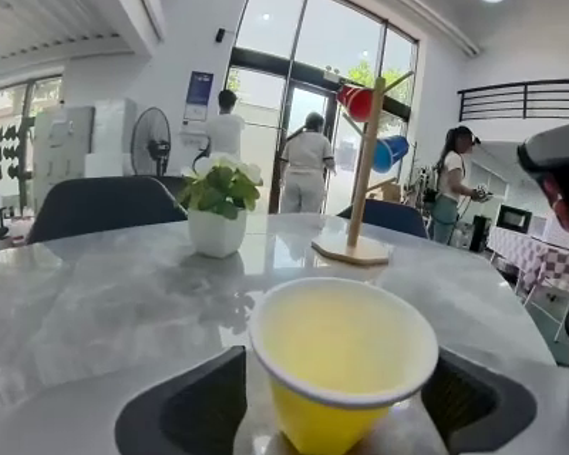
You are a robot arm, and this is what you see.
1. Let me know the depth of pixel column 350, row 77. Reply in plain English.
That's 337 centimeters.
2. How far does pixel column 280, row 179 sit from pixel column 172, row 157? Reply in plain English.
approx 160 centimeters
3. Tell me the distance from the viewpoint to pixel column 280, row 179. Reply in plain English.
Its depth is about 345 centimeters.
